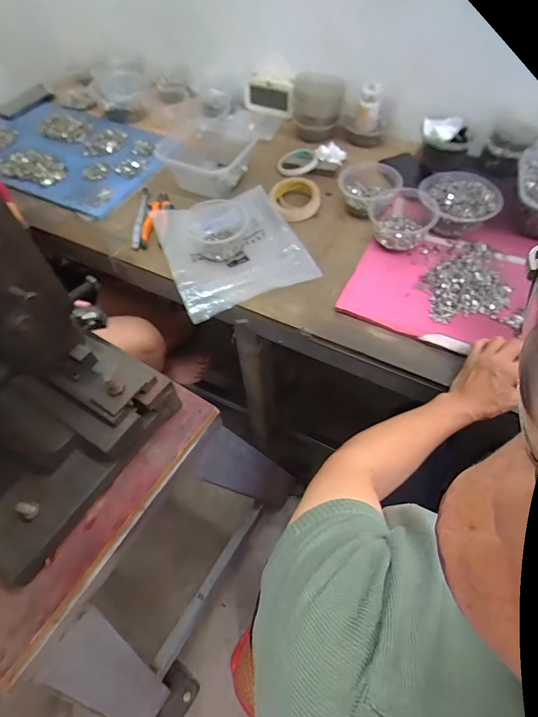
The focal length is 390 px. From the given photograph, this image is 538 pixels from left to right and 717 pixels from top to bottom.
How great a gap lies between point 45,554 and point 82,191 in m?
0.699

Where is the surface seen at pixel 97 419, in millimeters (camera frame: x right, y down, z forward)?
(-225, 80, 513)

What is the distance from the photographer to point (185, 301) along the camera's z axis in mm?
669

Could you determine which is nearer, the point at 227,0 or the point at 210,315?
the point at 210,315

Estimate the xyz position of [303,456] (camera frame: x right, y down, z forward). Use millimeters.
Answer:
(105, 302, 1203)

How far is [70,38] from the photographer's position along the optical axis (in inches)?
48.78

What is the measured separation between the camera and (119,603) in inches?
38.92

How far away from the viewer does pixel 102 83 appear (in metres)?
0.964

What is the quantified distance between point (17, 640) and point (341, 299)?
607 millimetres

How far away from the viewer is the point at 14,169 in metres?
0.857

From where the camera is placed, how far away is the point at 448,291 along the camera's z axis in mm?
636

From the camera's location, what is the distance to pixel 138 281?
2.484 feet

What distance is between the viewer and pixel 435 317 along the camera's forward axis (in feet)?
2.019

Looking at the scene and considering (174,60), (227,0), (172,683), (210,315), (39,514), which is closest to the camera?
(39,514)

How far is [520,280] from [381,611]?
0.634 m

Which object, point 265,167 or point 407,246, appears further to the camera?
point 265,167

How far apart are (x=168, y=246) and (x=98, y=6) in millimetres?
932

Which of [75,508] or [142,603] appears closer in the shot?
[75,508]

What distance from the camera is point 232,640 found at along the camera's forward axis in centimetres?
100.2

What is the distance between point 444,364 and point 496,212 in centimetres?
29.8

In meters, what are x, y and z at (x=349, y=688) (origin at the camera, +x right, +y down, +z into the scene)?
(0.030, 0.123, 0.146)

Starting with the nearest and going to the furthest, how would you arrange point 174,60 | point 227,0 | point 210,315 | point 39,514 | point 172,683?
point 39,514 < point 210,315 < point 227,0 < point 172,683 < point 174,60

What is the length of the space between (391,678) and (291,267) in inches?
24.24
